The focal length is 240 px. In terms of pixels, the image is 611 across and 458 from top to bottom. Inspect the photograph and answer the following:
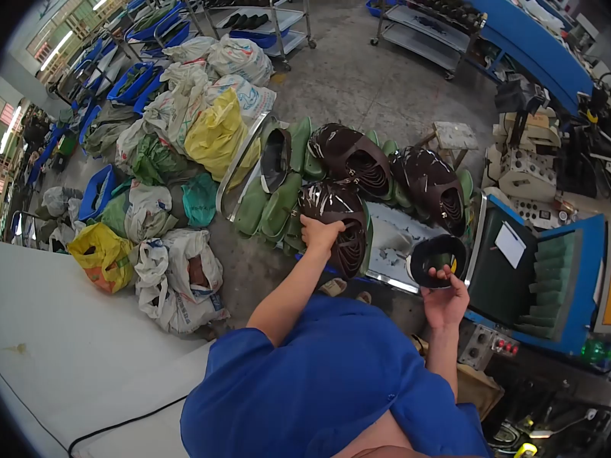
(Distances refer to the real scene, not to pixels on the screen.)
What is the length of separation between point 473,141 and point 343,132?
1214 mm

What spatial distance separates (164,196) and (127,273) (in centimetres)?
67.5

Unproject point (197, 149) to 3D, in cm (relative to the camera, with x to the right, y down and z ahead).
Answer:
(-67.4, -48.8, 128.9)

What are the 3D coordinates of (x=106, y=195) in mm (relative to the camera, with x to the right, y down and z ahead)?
(-1848, -309, 1561)

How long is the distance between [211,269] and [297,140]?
1.003m

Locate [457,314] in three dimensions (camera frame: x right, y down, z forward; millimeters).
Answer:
(315, 180, 392)

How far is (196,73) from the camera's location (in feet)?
3.720

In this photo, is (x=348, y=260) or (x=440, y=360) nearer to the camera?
(x=440, y=360)

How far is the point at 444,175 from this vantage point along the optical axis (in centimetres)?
65.1

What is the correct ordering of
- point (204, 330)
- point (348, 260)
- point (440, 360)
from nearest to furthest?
point (440, 360) → point (348, 260) → point (204, 330)

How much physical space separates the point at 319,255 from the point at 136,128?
1.913 m

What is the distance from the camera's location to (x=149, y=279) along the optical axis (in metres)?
1.156

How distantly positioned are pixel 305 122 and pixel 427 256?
64.9cm

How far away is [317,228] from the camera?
1.981ft

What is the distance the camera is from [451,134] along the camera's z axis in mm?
1255

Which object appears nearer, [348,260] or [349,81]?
[348,260]

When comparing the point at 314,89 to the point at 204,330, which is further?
the point at 314,89

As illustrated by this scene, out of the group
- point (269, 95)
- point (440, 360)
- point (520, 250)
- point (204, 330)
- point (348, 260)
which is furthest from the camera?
point (269, 95)

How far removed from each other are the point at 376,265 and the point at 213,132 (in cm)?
111.5

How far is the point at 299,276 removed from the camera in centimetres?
51.5

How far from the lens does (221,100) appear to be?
1.221 metres

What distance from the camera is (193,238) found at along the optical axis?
140.3 cm

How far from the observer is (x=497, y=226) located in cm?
88.9
